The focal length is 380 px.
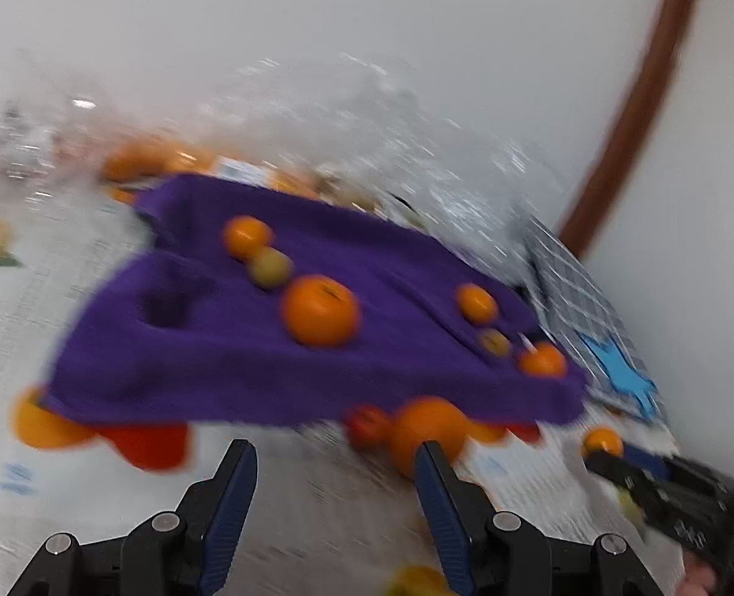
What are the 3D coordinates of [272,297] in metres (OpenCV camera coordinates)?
(-0.061, -0.001, 0.241)

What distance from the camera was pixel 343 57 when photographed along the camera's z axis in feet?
1.382

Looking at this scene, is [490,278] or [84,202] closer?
[84,202]

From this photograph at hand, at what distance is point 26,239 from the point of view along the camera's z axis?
18.2 centimetres

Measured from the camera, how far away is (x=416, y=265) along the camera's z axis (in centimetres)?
38.7

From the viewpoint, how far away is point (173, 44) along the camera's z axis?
334 millimetres

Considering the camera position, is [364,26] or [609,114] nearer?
[364,26]

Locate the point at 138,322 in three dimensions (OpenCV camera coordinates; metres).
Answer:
(-0.089, 0.007, 0.129)

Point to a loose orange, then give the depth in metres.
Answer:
(428, 429), 0.159 metres

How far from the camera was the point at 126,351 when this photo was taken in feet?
0.409

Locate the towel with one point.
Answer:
[279,344]

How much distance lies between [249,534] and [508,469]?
0.538ft

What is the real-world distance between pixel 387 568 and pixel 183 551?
10.0 cm

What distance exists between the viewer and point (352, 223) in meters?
0.354

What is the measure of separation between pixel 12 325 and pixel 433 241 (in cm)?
36.6

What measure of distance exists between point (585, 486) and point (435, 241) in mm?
273

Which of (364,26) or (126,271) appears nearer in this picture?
(126,271)

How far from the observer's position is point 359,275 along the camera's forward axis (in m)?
0.322

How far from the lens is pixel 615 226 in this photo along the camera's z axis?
2.118 feet
